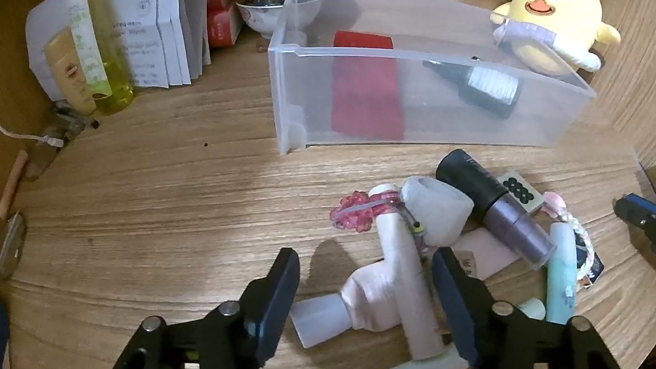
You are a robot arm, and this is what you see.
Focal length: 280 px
Prompt: Moving sideways, through which edge could the yellow bunny plush leave the frame after the shorter trip: left or right?
Response: right

Prompt: Which statement about distance from the camera is false: the yellow bunny plush is nearer or the pale tube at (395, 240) is nearer?
Response: the yellow bunny plush is nearer

Prompt: Would the pale tube lead if the yellow bunny plush and the pale tube got reeled in toward the camera together?
Response: yes

Prompt: If the photo is rotated 90 degrees clockwise, which ends up farther right: the pale tube or the yellow bunny plush?
Response: the yellow bunny plush

Prompt: A curtain drawn sideways across the camera's view hides the pale tube sooner than the yellow bunny plush. Was it drawn from the right or left?
Response: left

Prompt: Reading the image line by line, starting at the top like a page of text, which of the pale tube or the yellow bunny plush comes earlier?
Response: the yellow bunny plush

